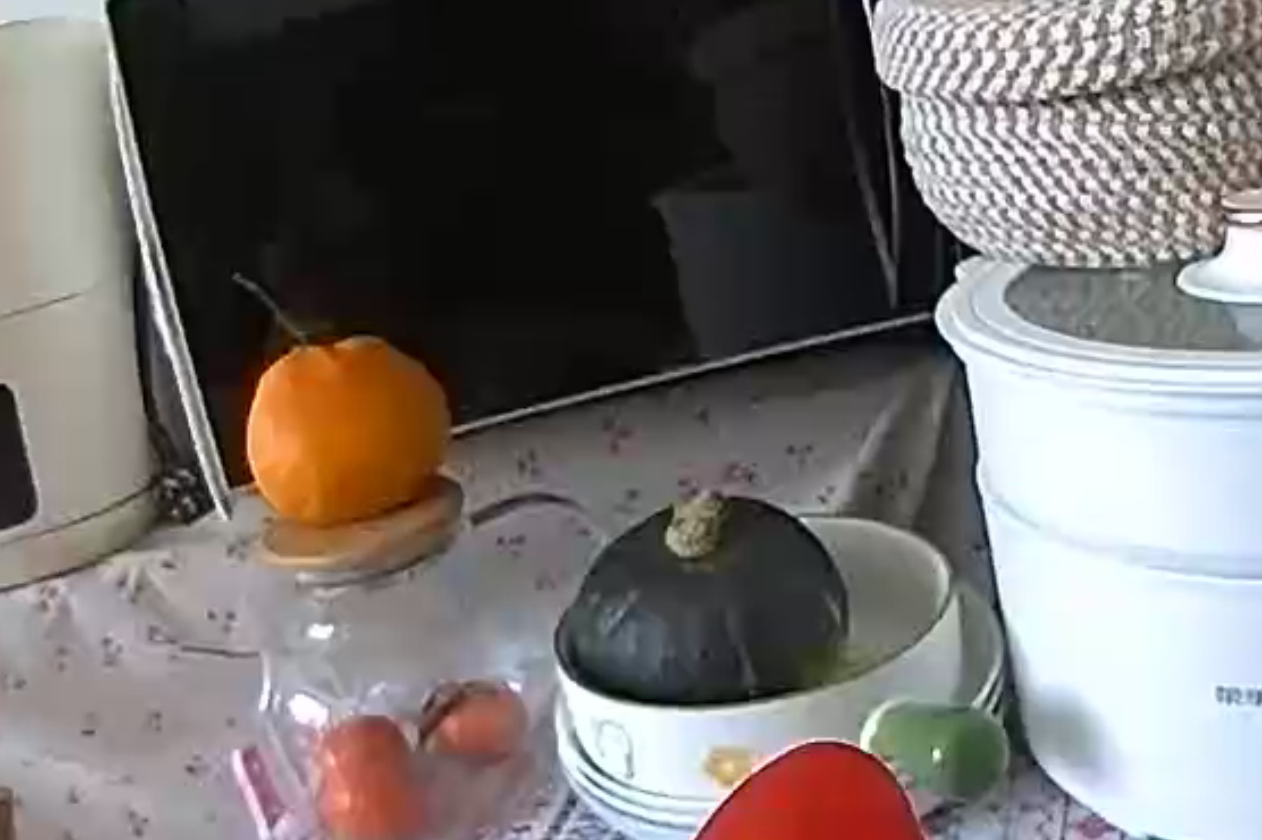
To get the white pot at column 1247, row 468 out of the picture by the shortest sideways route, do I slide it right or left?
right

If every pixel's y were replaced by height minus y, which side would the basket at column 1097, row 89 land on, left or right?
right

